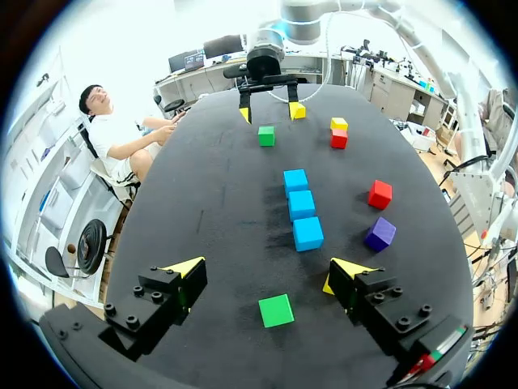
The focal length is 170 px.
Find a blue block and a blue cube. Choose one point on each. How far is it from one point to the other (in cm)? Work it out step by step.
Blue block: at (308, 234), depth ≈ 18.7 cm
Blue cube: at (301, 204), depth ≈ 21.4 cm
Gap in the image plane ≈ 3.4 cm
Depth gap = 21.4 - 18.7 = 2.7 cm
Straight-line distance = sqrt(gap in the image plane^2 + depth gap^2) = sqrt(3.4^2 + 2.7^2) = 4.3 cm
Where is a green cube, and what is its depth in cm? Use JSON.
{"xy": [276, 308], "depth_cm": 14.3}
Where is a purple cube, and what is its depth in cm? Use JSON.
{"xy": [380, 235], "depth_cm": 17.3}
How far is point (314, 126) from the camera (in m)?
0.377
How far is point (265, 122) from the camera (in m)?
0.401
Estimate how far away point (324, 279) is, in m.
0.181
